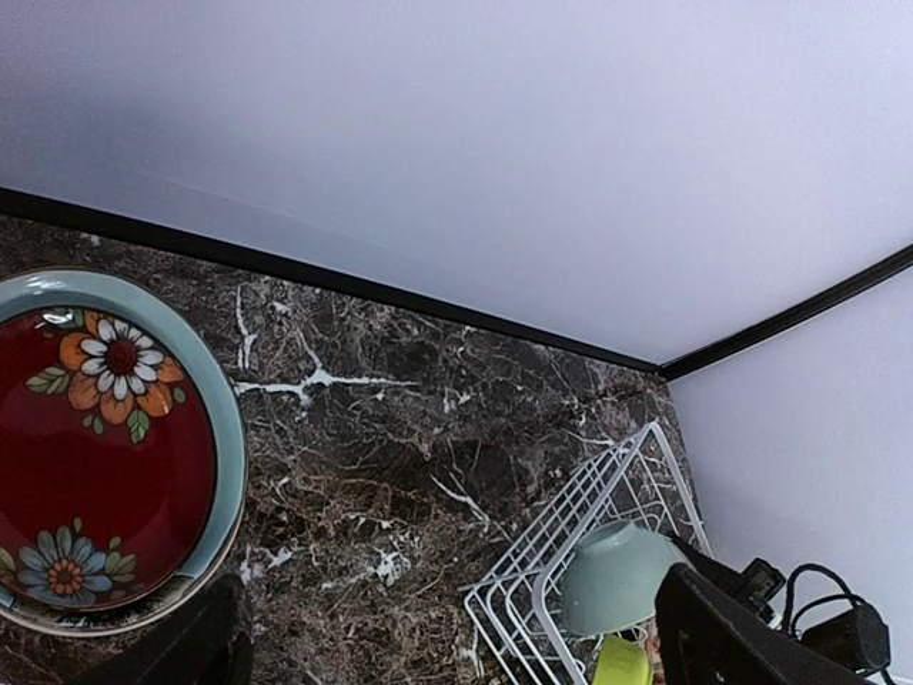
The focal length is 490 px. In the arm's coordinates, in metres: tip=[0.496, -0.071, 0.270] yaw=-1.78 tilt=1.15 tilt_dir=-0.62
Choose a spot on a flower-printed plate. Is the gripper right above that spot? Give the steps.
Flower-printed plate: at (124, 467)
Going straight down, the gripper lands at: (188, 597)
Error right in the picture ≈ -0.059 m
Error up in the picture ≈ 0.060 m
Picture right, in the arm's axes = (cos(yaw), sin(yaw)) = (cos(-1.78), sin(-1.78)) = (-0.208, -0.978)
Picture up, in the arm's axes = (-sin(yaw), cos(yaw)) = (0.978, -0.208)
Move = error right * picture right + error up * picture up = -0.059 * (-0.208, -0.978) + 0.060 * (0.978, -0.208) = (0.071, 0.045) m
Target = tip + move = (0.496, -0.071) + (0.071, 0.045) = (0.567, -0.026) m
Distance to move = sqrt(0.071^2 + 0.045^2) = 0.084 m
Lined up (within 0.02 m)? 0.084 >= 0.02, so no
